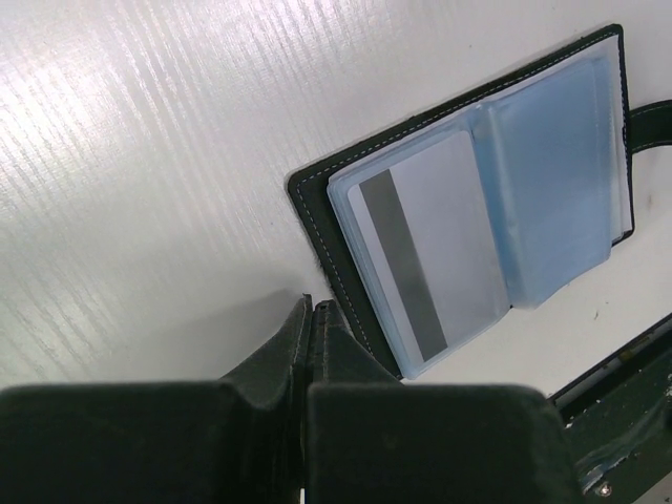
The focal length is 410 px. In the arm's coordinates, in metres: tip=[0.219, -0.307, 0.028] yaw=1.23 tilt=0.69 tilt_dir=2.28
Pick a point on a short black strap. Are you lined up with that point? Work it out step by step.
Short black strap: pixel (649, 120)
Going straight down, the gripper lands at: (310, 296)
Offset right in the picture ≈ 0.153 m
Offset up in the picture ≈ 0.067 m
Picture right, in the arm's axes = (cos(yaw), sin(yaw)) = (cos(1.23), sin(1.23)) = (0.334, 0.942)
Picture up, in the arm's axes = (-sin(yaw), cos(yaw)) = (-0.942, 0.334)
Move = offset right * picture right + offset up * picture up = 0.153 * (0.334, 0.942) + 0.067 * (-0.942, 0.334) = (-0.012, 0.167) m
Goal = tip + move = (0.219, -0.307) + (-0.012, 0.167) = (0.207, -0.140) m
Length of the move = sqrt((-0.012)^2 + 0.167^2) = 0.167 m
Lined up (within 0.02 m)? 0.167 >= 0.02, so no
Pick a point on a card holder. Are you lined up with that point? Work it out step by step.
Card holder: pixel (454, 219)
Going straight down, the gripper lands at: (310, 296)
Offset right in the picture ≈ 0.056 m
Offset up in the picture ≈ 0.028 m
Picture right, in the arm's axes = (cos(yaw), sin(yaw)) = (cos(1.23), sin(1.23)) = (0.334, 0.942)
Picture up, in the arm's axes = (-sin(yaw), cos(yaw)) = (-0.942, 0.334)
Move = offset right * picture right + offset up * picture up = 0.056 * (0.334, 0.942) + 0.028 * (-0.942, 0.334) = (-0.008, 0.062) m
Goal = tip + move = (0.219, -0.307) + (-0.008, 0.062) = (0.211, -0.245) m
Length of the move = sqrt((-0.008)^2 + 0.062^2) = 0.063 m
Lined up (within 0.02 m)? 0.063 >= 0.02, so no
